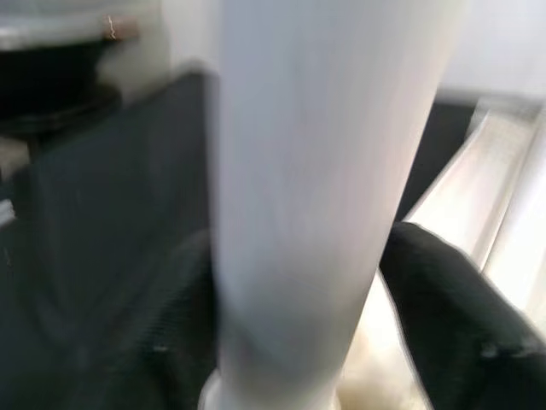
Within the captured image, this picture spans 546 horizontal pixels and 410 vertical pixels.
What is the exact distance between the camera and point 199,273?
0.222 feet

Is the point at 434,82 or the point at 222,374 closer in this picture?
the point at 434,82

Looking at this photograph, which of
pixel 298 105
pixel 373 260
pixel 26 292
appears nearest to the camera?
pixel 298 105

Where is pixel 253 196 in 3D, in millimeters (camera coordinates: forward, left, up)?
(60, 3, 1)

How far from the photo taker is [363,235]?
65 millimetres

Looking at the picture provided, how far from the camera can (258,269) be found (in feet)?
0.216

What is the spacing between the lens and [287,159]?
0.056 metres

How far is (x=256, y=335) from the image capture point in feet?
0.242

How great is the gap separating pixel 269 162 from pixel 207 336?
3.8 centimetres

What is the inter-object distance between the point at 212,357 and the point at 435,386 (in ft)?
0.149

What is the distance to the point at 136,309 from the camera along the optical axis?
63mm

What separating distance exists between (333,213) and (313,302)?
2.0 cm

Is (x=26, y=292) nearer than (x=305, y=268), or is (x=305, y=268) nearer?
(x=305, y=268)

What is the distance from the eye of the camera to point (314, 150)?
0.178 ft

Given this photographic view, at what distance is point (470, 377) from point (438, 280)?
0.017m

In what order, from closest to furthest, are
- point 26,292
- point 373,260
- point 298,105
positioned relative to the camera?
point 298,105 < point 373,260 < point 26,292

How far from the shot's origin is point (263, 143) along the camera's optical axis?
0.056 metres

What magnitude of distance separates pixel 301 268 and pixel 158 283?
28 mm

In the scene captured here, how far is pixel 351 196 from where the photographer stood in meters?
0.058

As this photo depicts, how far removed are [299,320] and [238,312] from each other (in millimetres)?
13

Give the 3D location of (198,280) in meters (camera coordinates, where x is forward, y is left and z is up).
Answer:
(0.067, 0.014, -0.015)

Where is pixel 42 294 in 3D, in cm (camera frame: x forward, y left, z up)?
(21.0, 14.1, -5.7)
